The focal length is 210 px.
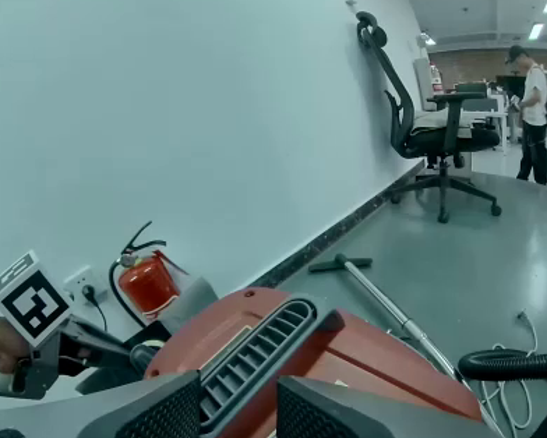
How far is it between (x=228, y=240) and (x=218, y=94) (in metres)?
0.485

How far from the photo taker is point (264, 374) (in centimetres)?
9.4

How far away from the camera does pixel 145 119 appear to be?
1.694 feet

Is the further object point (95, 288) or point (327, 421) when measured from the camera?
point (95, 288)

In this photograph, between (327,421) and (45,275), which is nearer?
(327,421)

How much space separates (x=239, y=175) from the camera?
0.719 meters

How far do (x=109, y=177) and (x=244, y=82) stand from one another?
1.752ft

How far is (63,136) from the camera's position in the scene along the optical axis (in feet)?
1.248

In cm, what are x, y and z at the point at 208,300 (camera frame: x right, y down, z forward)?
(-10.7, 13.3, 31.8)

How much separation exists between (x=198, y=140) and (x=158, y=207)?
9.34 inches

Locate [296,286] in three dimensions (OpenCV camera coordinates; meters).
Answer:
(0.100, 0.275, 0.841)

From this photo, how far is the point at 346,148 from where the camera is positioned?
1090mm

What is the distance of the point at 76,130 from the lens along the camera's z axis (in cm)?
40.1

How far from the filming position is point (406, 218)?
116.7 cm

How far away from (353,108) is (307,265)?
864 millimetres

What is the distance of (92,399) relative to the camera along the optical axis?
1.62 inches

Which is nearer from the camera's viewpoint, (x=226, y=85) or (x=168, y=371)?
(x=168, y=371)

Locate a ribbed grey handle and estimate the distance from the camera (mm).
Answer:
[257, 345], 109 mm
